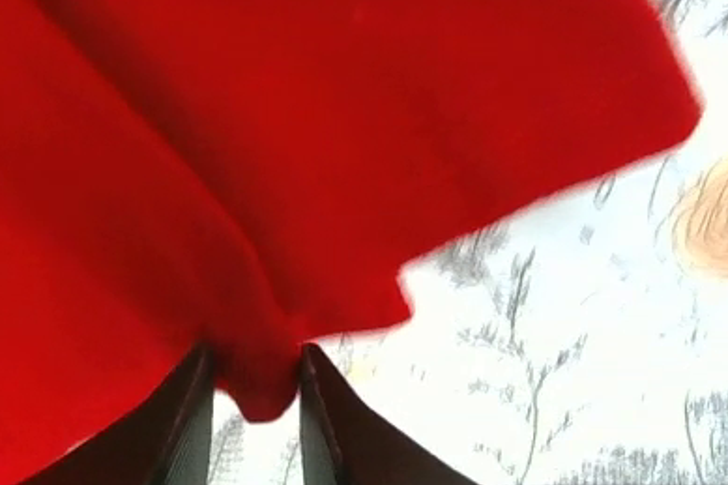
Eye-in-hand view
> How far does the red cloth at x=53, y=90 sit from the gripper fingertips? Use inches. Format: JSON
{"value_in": 2.5}
